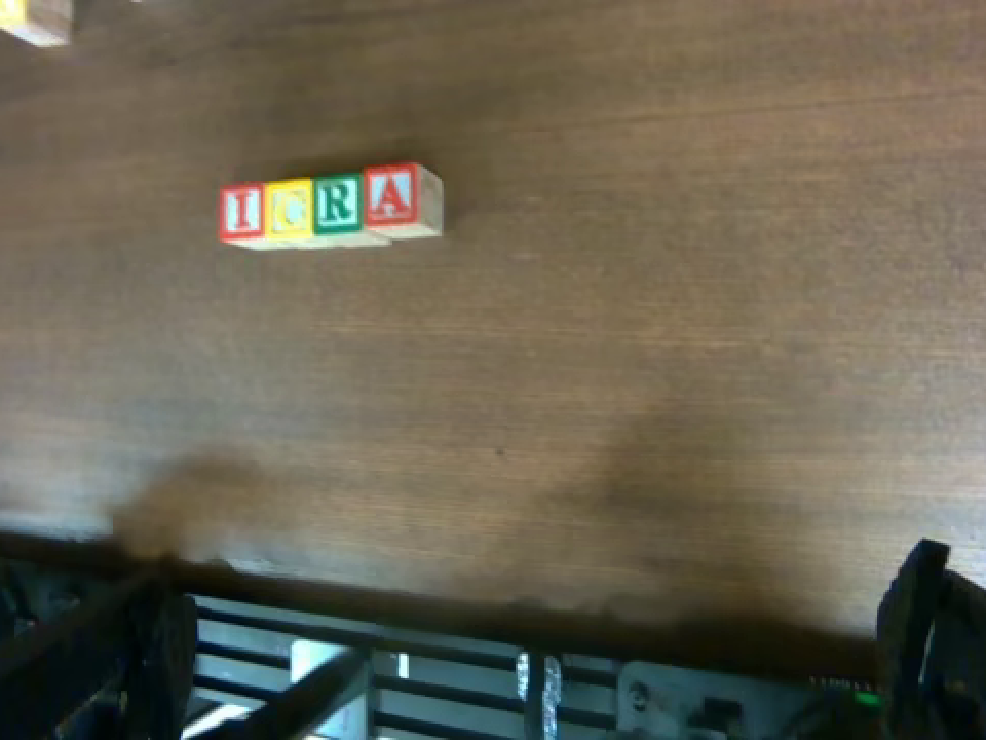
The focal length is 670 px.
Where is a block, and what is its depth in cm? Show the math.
Position in the image: (405, 188)
Opposite edges: (366, 201), (442, 201)
Span in the image = 442 - 366 = 76 px
True span: about 3.8 cm
Distance = focal length * true span / span in the image = 670 * 3.8 / 76 = 33.5 cm
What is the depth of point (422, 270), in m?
0.358
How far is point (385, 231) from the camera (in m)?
0.339
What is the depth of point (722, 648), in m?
0.308
